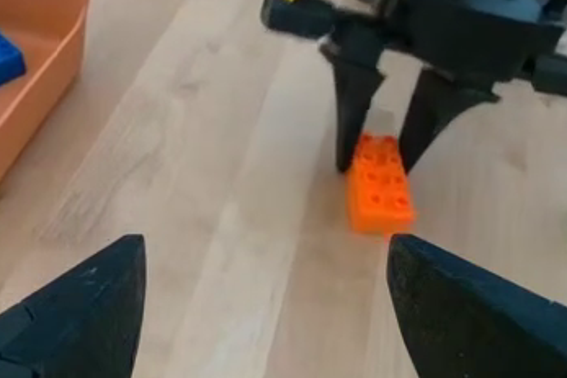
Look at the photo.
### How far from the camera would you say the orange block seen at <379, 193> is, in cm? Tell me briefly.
From the lens, the orange block seen at <379, 193> is about 31.3 cm away.

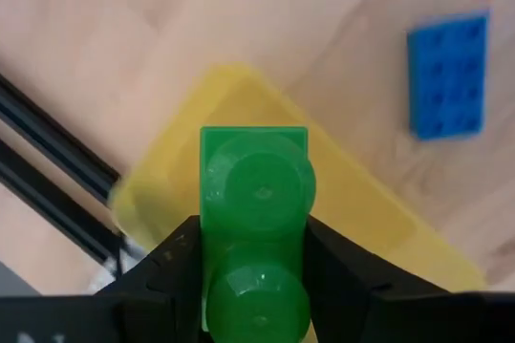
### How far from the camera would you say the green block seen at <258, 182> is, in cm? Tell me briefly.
From the lens, the green block seen at <258, 182> is about 7.6 cm away.

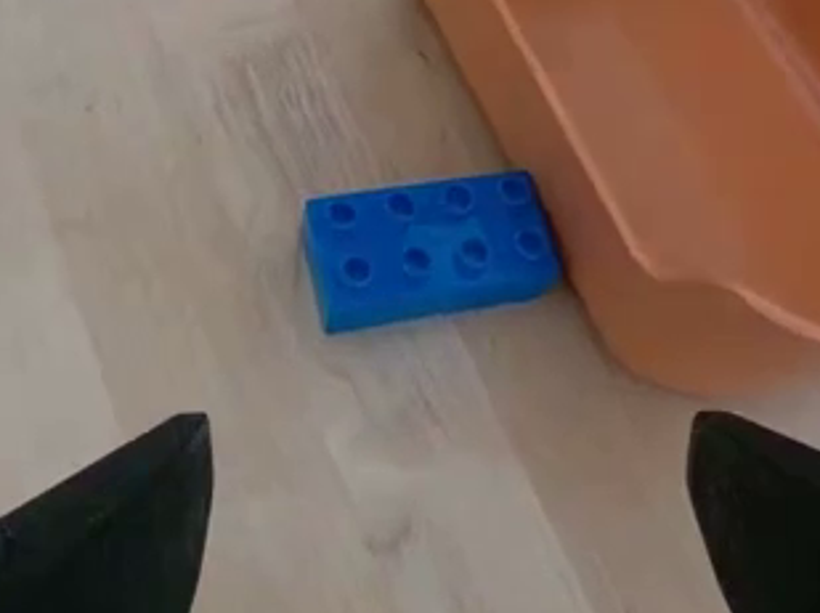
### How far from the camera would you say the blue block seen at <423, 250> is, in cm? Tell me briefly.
From the lens, the blue block seen at <423, 250> is about 22.0 cm away.

